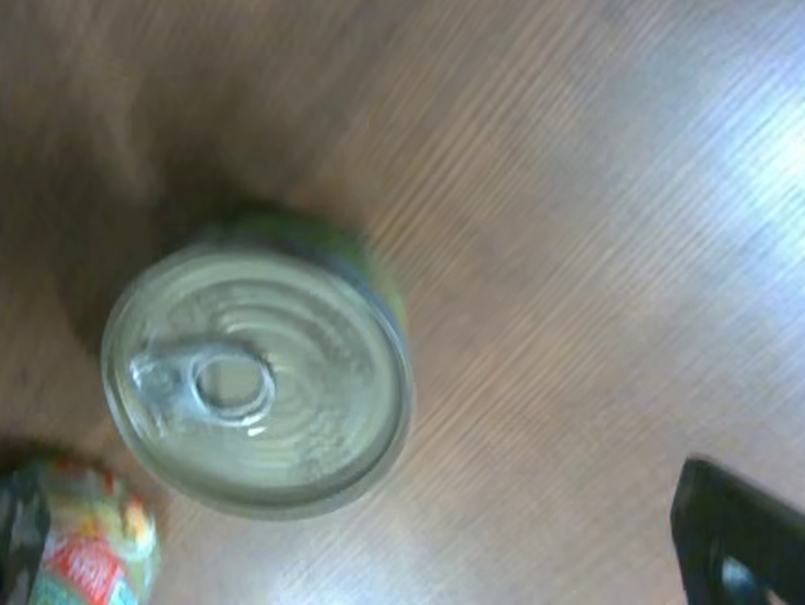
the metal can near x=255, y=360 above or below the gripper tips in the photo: Above
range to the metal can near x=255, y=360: 14 centimetres
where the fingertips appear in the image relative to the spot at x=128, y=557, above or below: Above
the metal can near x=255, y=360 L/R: Left
